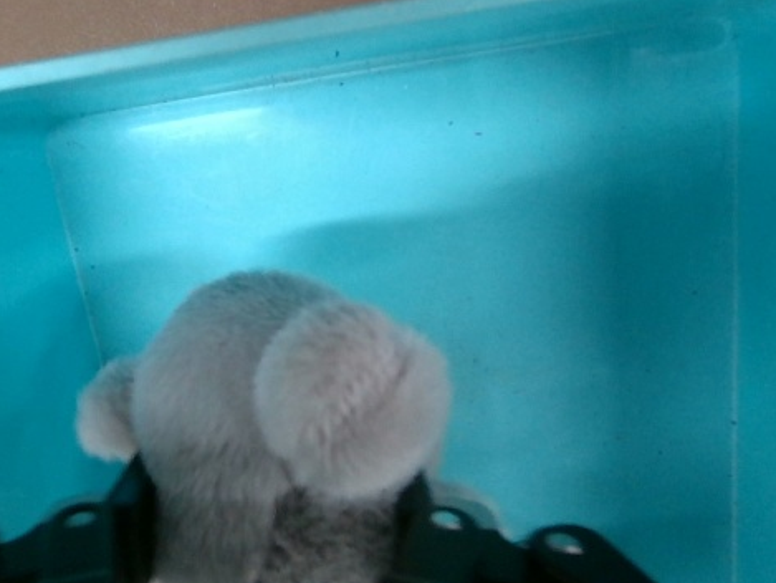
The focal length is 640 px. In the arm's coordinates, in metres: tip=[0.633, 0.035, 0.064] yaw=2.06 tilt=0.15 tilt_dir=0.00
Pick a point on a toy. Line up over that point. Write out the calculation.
Toy: at (282, 404)
Spot straight below the gripper: (279, 486)
Offset right in the picture ≈ 0.006 m
Offset up in the picture ≈ 0.040 m
Picture right, in the arm's axes = (cos(yaw), sin(yaw)) = (cos(2.06), sin(2.06)) = (-0.470, 0.883)
Picture up, in the arm's axes = (-sin(yaw), cos(yaw)) = (-0.883, -0.470)
Move = offset right × picture right + offset up × picture up = 0.006 × (-0.470, 0.883) + 0.040 × (-0.883, -0.470) = (-0.038, -0.014) m
Target = tip + move = (0.633, 0.035) + (-0.038, -0.014) = (0.595, 0.021) m
Length of the move = √((-0.038)² + (-0.014)²) = 0.040 m
Lined up before the move (within 0.02 m)? 0.040 ≥ 0.02, so no
